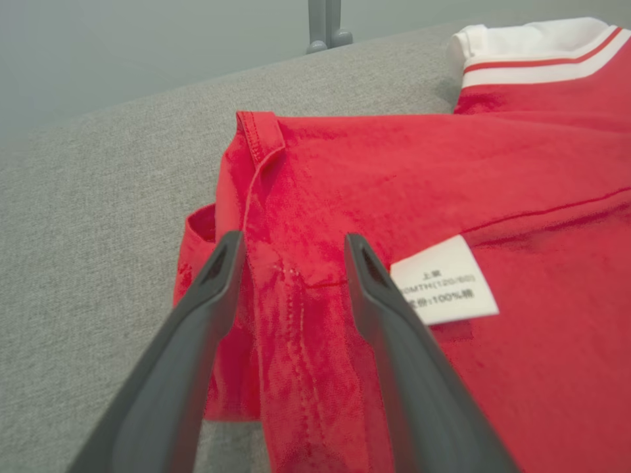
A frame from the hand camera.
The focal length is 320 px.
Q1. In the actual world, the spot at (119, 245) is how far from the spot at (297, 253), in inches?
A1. 3.7 in

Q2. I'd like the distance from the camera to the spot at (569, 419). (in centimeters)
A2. 9.4 cm

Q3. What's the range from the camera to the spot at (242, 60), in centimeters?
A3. 52.3 cm

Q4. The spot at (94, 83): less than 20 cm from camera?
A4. no

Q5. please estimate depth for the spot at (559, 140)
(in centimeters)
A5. 12.9 cm

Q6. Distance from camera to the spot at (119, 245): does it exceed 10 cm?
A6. yes

